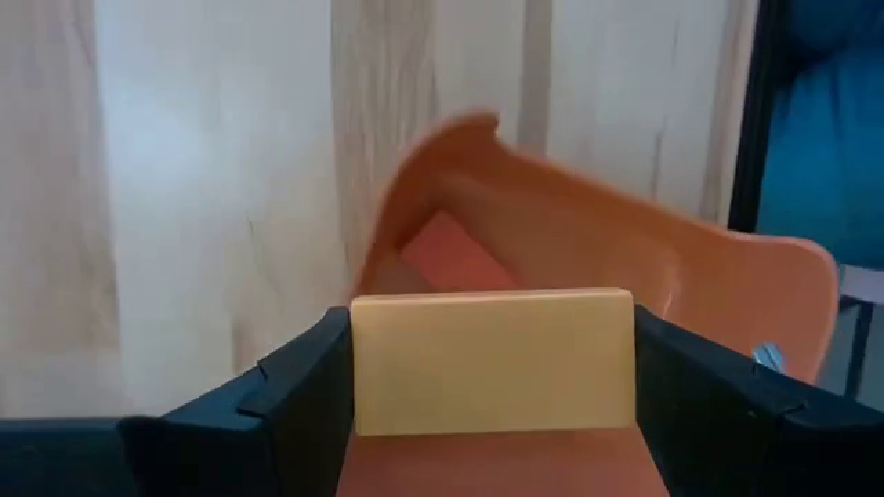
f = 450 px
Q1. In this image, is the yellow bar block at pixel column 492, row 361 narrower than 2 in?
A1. yep

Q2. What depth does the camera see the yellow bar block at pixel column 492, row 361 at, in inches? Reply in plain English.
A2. Seen from the camera, the yellow bar block at pixel column 492, row 361 lies at a depth of 3.7 in.

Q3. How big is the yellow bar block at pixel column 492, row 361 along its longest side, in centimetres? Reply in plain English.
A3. The actual length of the yellow bar block at pixel column 492, row 361 is close to 5.9 cm.

